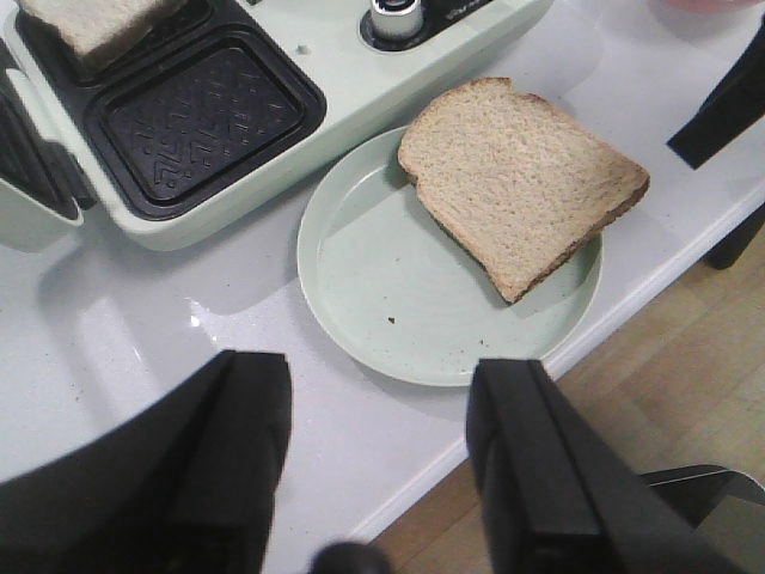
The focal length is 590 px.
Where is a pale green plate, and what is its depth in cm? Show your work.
Pixel: (391, 287)
Endpoints: (308, 203), (558, 344)
Size in the image = sqrt((558 - 308)^2 + (344 - 203)^2) = 287 px
Actual size ≈ 17.8 cm
Distance = focal length * actual size / size in the image = 590 * 17.8 / 287 = 36.6 cm
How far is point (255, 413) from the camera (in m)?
0.096
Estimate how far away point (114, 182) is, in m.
0.357
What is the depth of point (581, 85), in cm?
44.0
